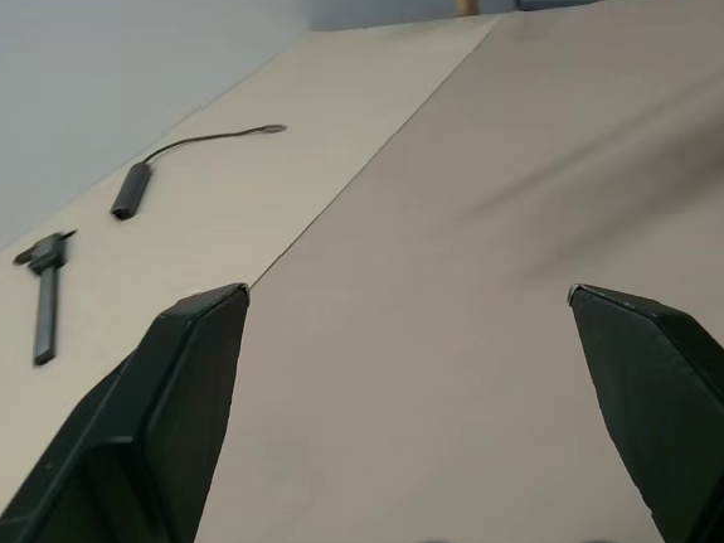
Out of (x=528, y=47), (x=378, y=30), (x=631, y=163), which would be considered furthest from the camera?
(x=378, y=30)

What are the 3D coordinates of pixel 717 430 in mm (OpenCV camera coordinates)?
(46, 21, 63)

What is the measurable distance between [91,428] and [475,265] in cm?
28.0

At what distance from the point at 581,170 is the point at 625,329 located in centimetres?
32.1

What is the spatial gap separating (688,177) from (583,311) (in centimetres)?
30.0

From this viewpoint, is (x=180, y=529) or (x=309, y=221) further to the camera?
(x=309, y=221)

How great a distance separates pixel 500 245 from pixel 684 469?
10.49 inches

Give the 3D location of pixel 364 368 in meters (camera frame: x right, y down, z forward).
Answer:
(0.001, 0.053, 0.271)

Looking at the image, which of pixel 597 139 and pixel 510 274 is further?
pixel 597 139

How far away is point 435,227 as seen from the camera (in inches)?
14.32

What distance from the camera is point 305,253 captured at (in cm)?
38.8

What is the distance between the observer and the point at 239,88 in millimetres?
773

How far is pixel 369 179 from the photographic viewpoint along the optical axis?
17.72 inches

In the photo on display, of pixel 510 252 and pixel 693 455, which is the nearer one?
pixel 693 455

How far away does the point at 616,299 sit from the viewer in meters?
0.089

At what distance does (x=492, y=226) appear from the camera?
1.134 ft

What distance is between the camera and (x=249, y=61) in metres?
0.782

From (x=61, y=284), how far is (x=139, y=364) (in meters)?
0.484

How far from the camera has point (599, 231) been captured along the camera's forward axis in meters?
0.314

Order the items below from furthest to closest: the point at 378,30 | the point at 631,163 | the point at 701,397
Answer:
the point at 378,30, the point at 631,163, the point at 701,397

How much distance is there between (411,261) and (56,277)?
14.43 inches

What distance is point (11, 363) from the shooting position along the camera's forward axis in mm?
397

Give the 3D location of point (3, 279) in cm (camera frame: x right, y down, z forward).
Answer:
(-38.5, 0.8, 52.2)
